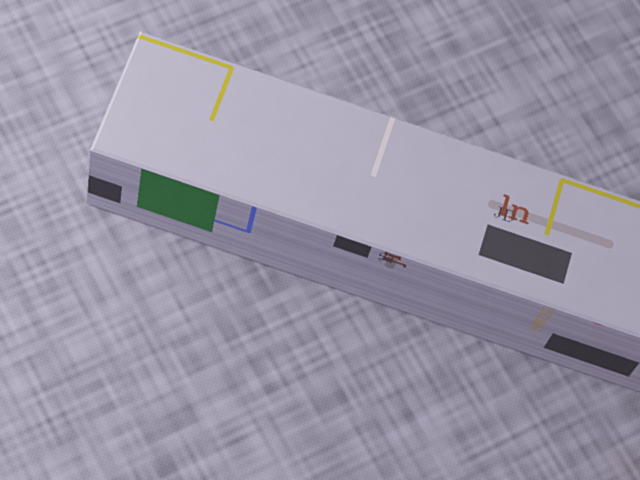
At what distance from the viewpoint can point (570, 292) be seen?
580mm

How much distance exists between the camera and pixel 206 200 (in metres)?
0.585

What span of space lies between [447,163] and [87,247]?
116 millimetres

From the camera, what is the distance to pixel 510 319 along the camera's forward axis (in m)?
0.593

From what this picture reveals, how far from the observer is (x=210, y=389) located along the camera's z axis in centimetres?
59.1

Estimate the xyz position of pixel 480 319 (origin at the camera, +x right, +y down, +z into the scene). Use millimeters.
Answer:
(50, 25, 599)

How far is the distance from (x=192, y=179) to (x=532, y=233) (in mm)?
105

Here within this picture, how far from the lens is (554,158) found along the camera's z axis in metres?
0.643

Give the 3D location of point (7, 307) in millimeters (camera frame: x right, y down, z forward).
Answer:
(-96, 21, 593)

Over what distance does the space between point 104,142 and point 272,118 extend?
5.2 cm

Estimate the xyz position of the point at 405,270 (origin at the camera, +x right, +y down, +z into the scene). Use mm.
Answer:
(26, 9, 586)

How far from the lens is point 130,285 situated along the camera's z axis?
0.602 meters

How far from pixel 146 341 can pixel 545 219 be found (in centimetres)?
12.8

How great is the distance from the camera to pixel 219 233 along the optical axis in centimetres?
60.2

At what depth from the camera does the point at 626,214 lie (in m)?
0.595

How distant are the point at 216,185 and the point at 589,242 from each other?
0.378ft

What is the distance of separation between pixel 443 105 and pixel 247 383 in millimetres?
122

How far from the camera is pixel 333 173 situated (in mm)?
587
